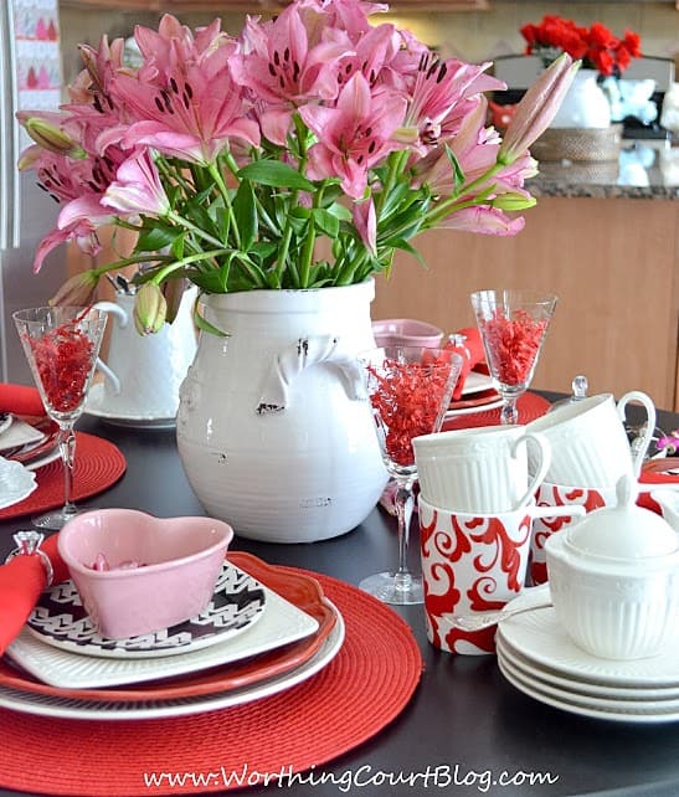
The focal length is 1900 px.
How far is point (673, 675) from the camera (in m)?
1.292
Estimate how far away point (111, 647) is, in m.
1.351
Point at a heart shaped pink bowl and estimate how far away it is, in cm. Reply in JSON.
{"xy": [155, 572], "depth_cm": 135.0}
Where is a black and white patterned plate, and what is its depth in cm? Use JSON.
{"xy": [171, 641], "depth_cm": 135.4}
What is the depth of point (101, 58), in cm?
157.2
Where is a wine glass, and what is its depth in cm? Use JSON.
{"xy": [396, 426], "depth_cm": 151.1}
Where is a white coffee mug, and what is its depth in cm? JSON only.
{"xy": [481, 468], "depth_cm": 138.2}
